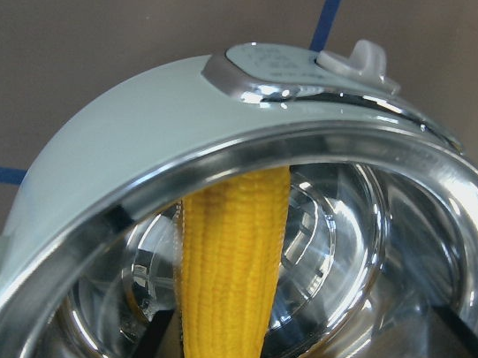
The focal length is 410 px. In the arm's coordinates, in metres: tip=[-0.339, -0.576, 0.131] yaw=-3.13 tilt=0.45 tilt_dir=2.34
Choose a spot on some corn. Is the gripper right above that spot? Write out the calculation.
Corn: at (234, 219)
Going straight down, the gripper lands at: (269, 263)
Error right in the image ≈ -0.016 m
Error up in the image ≈ 0.027 m
Image right, in the arm's axes = (cos(yaw), sin(yaw)) = (cos(-3.13), sin(-3.13)) = (-1.000, -0.012)
Image up, in the arm's axes = (-sin(yaw), cos(yaw)) = (0.012, -1.000)
Move = error right * image right + error up * image up = -0.016 * (-1.000, -0.012) + 0.027 * (0.012, -1.000) = (0.016, -0.027) m
Target = tip + move = (-0.339, -0.576) + (0.016, -0.027) = (-0.323, -0.603) m
Length of the move = sqrt(0.016^2 + (-0.027)^2) = 0.031 m
Lined up (within 0.02 m)? 0.031 >= 0.02, so no
